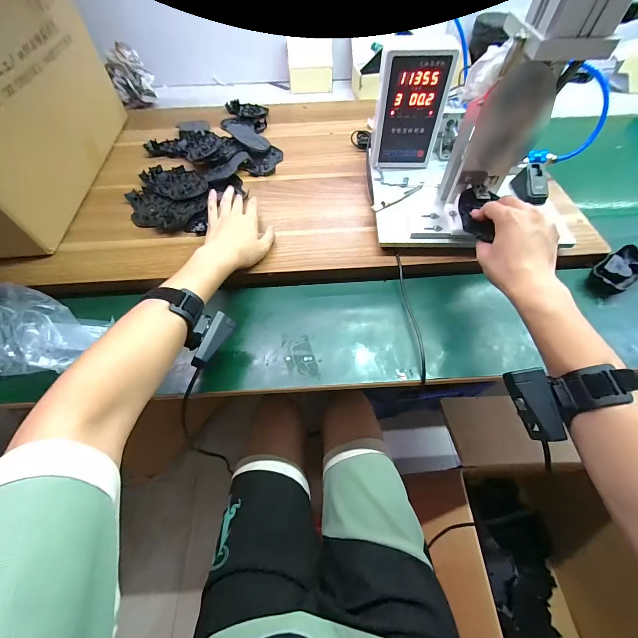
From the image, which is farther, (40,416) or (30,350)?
(30,350)

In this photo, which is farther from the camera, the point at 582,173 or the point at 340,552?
the point at 582,173

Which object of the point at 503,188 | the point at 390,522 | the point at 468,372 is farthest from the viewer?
the point at 503,188

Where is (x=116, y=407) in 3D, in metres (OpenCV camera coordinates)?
(-0.169, 0.074, 0.247)

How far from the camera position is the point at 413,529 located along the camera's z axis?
43.3 centimetres

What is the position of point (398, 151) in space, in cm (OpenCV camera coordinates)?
(14.8, -31.2, 55.3)

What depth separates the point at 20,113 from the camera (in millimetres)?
449

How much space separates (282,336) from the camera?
442mm

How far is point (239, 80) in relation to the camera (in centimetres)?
93.6

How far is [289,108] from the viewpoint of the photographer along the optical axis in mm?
774

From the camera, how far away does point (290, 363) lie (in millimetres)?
418

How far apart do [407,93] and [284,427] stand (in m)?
0.617

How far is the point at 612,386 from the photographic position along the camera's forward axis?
26.5 cm

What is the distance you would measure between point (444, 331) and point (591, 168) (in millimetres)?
967

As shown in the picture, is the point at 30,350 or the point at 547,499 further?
the point at 547,499

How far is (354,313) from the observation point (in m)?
0.463

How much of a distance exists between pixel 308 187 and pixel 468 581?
825 millimetres

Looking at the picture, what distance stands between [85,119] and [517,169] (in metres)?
0.828

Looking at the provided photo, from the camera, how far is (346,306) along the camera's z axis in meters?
0.469

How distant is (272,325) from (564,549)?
106.4 cm

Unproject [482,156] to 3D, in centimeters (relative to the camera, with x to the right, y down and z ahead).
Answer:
(23.0, -22.8, 41.5)

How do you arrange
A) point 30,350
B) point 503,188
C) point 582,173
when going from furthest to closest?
1. point 582,173
2. point 503,188
3. point 30,350

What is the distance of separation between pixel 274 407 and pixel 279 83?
990 mm
